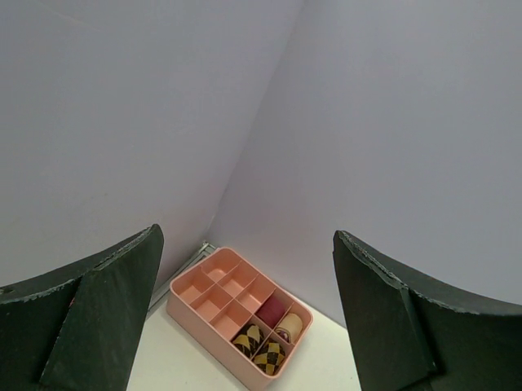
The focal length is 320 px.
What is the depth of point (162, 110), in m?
0.443
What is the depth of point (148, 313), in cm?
72.5
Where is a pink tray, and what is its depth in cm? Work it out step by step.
Location: (216, 297)
Edge pixels: (191, 268), (290, 360)
Size in the image = sqrt((290 - 191)^2 + (360 - 268)^2) = 135 px
Actual size: about 31.2 cm
Depth = focal length * actual size / size in the image = 320 * 31.2 / 135 = 74.0 cm
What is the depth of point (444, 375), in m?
0.064
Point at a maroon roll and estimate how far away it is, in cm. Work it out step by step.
Location: (271, 313)
Edge pixels: (263, 304), (279, 318)
Size in the image = sqrt((279 - 263)^2 + (318 - 304)^2) = 21 px
Actual size: about 5.4 cm
Depth = focal length * actual size / size in the image = 320 * 5.4 / 21 = 82.3 cm
